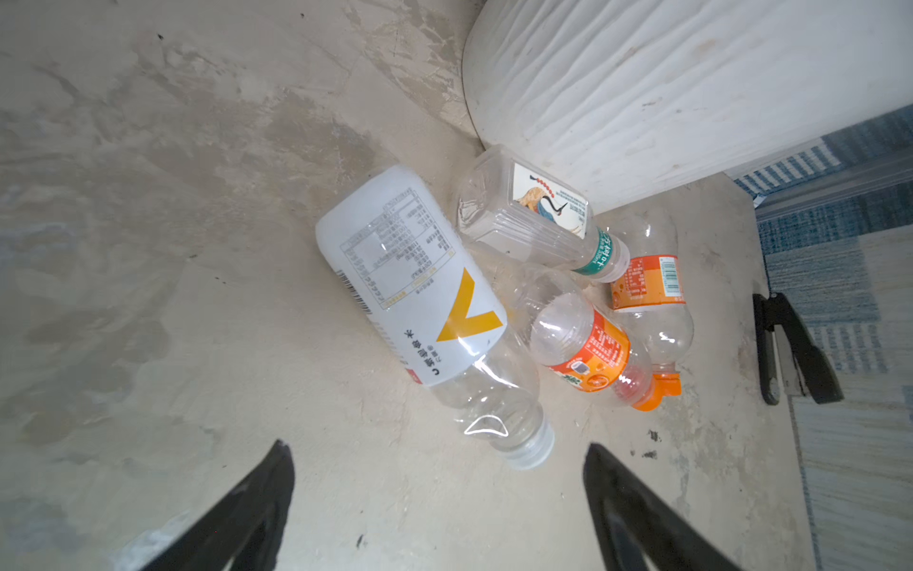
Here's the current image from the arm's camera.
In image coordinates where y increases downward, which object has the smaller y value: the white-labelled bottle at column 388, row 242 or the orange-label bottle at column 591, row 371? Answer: the white-labelled bottle
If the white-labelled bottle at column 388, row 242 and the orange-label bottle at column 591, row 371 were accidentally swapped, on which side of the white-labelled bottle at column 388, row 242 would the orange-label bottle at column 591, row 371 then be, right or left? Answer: left
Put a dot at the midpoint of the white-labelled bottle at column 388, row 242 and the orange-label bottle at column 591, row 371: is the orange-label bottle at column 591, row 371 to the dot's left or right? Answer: right
